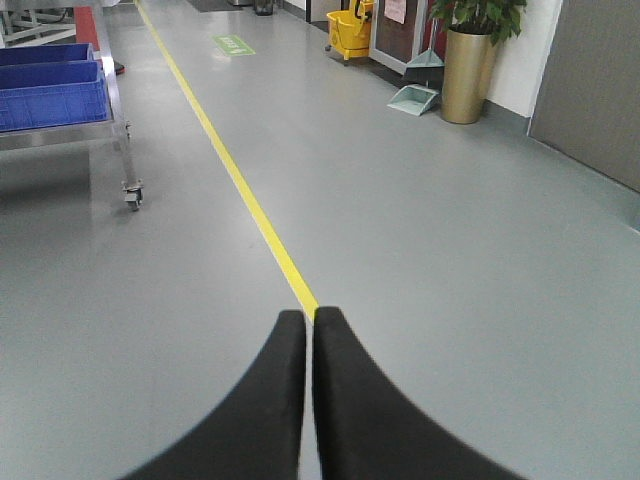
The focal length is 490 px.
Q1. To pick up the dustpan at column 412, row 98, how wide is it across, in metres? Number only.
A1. 0.28

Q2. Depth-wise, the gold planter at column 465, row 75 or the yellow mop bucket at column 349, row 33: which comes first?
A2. gold planter

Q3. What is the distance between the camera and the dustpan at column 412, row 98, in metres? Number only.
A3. 3.25

